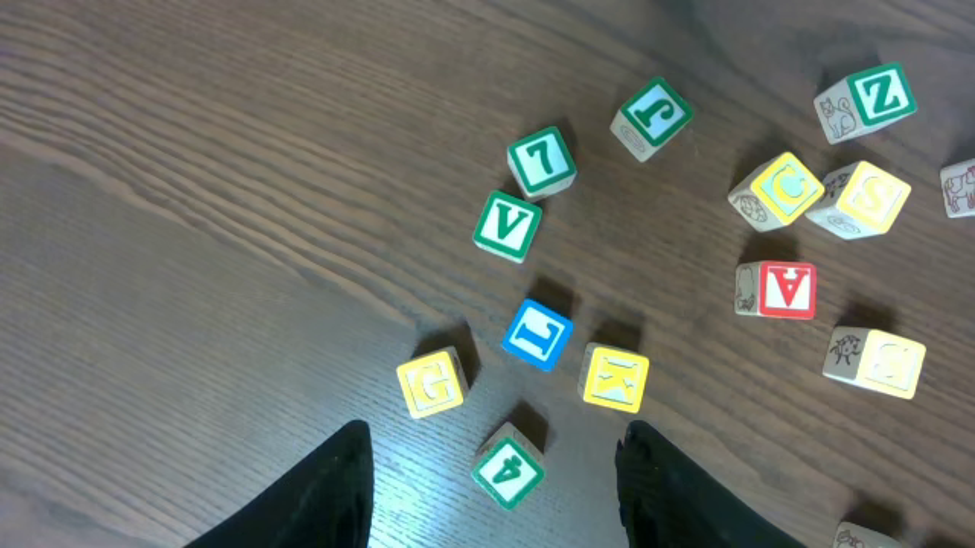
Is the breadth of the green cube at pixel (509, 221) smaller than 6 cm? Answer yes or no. Yes.
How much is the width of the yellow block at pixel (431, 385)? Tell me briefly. About 3.0 cm.
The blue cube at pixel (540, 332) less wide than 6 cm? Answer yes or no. Yes.
